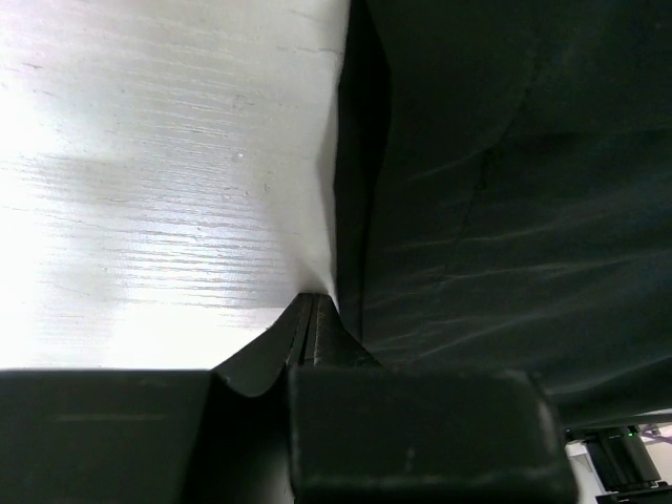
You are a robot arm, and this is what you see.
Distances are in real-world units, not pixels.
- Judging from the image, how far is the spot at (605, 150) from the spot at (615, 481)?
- ~533 millimeters
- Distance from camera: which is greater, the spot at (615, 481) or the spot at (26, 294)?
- the spot at (615, 481)
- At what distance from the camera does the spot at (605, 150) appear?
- ~109 millimeters
